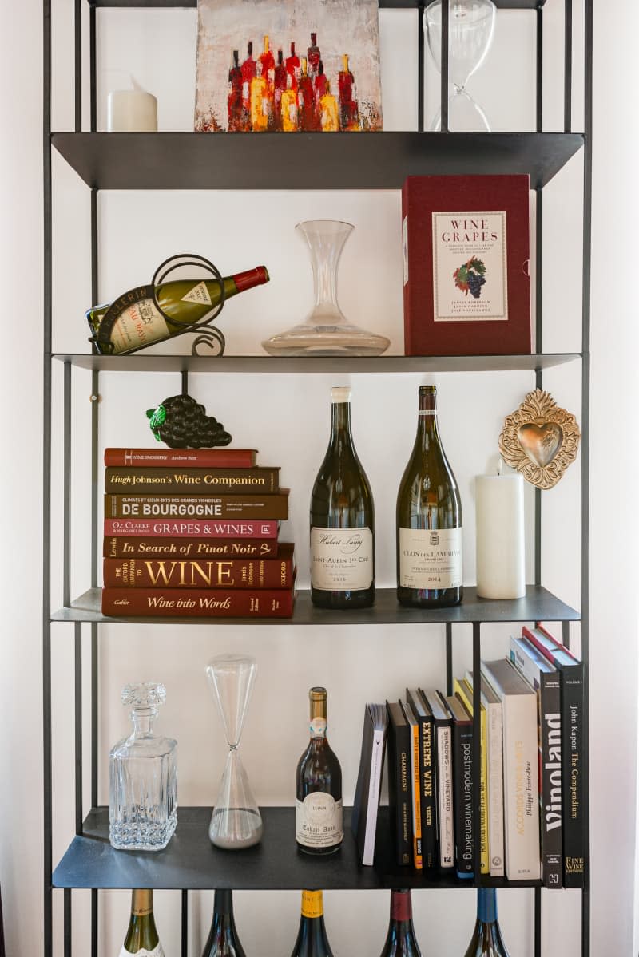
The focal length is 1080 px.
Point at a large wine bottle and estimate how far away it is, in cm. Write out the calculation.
Pixel: (429, 518)
Opposite edges: (427, 385), (429, 606)
Apparent span = √((429 − 427)² + (606 − 385)²) = 221 px
Real span ≈ 32.3 cm
Depth = focal length × real span / apparent span = 1080 × 32.3 / 221 = 157.8 cm
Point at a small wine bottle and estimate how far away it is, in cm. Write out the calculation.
Pixel: (341, 520)
Opposite edges: (339, 386), (343, 607)
Apparent span = √((343 − 339)² + (607 − 386)²) = 221 px
Real span ≈ 31.9 cm
Depth = focal length × real span / apparent span = 1080 × 31.9 / 221 = 155.9 cm
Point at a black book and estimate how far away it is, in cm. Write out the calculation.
Pixel: (462, 784)
Opposite edges: (456, 695), (467, 876)
Apparent span = √((467 − 456)² + (876 − 695)²) = 181 px
Real span ≈ 25.2 cm
Depth = focal length × real span / apparent span = 1080 × 25.2 / 181 = 150.4 cm
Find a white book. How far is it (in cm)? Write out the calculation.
Pixel: (518, 769)
Opposite edges: (505, 658), (526, 879)
Apparent span = √((526 − 505)² + (879 − 658)²) = 222 px
Real span ≈ 30.1 cm
Depth = focal length × real span / apparent span = 1080 × 30.1 / 222 = 146.4 cm
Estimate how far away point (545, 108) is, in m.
1.67
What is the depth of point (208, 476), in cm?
149.5
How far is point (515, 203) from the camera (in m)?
1.48
